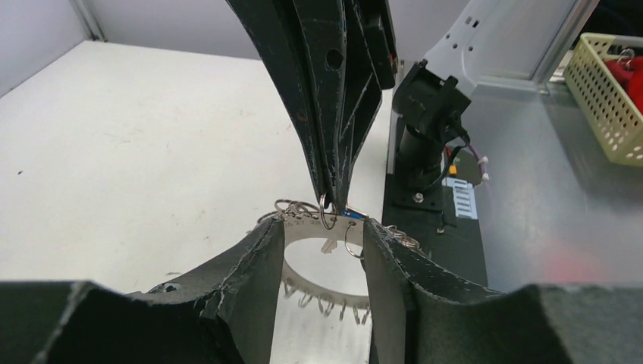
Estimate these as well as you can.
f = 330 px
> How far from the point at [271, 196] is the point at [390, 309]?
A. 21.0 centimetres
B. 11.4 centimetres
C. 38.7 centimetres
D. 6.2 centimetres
C.
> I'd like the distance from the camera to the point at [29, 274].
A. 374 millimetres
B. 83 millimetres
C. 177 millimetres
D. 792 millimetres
A.
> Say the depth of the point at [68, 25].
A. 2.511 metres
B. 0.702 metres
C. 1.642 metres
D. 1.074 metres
B.
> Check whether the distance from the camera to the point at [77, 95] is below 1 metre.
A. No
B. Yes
B.
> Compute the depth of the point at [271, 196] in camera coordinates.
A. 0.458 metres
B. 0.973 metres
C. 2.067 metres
A.
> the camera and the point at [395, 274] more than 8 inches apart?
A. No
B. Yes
A.
